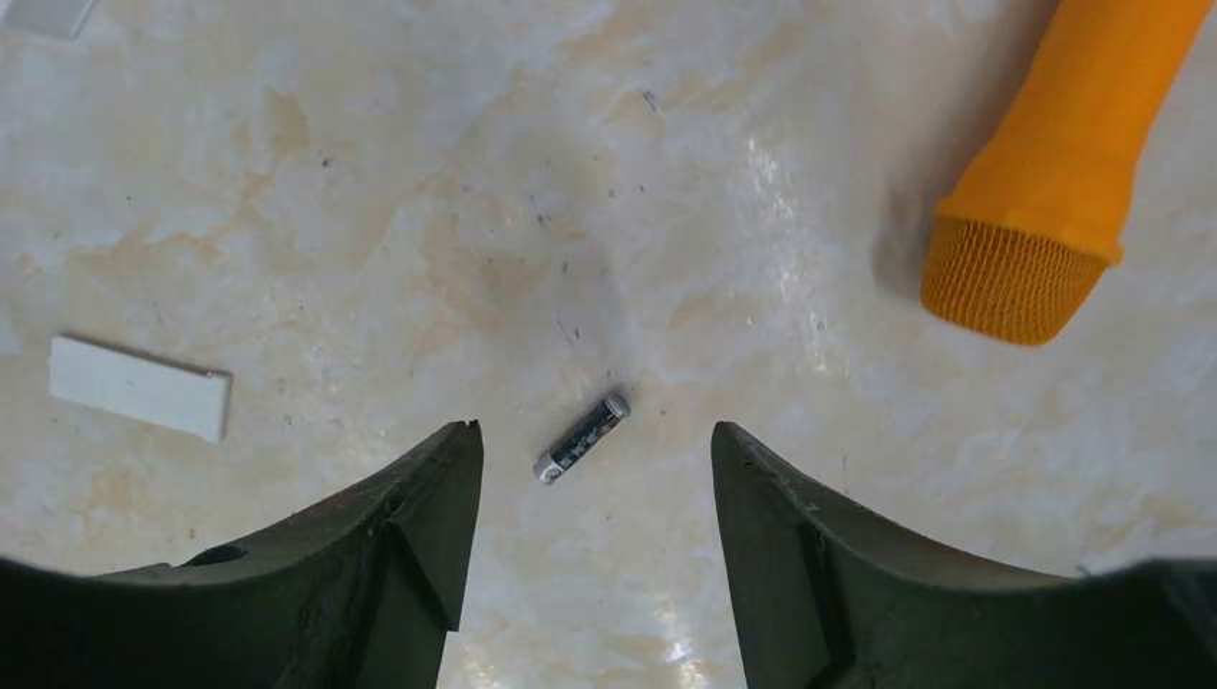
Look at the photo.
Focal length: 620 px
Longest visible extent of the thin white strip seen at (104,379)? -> 2.5 inches.
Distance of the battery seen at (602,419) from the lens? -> 8.7 inches.
